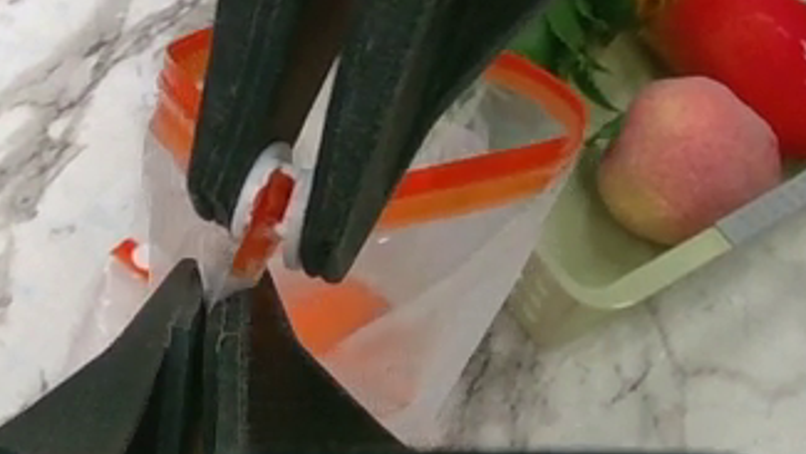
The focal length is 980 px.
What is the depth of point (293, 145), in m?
0.130
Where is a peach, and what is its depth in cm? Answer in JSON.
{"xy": [690, 155], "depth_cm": 40.0}
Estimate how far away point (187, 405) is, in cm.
9.4
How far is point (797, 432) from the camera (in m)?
0.407
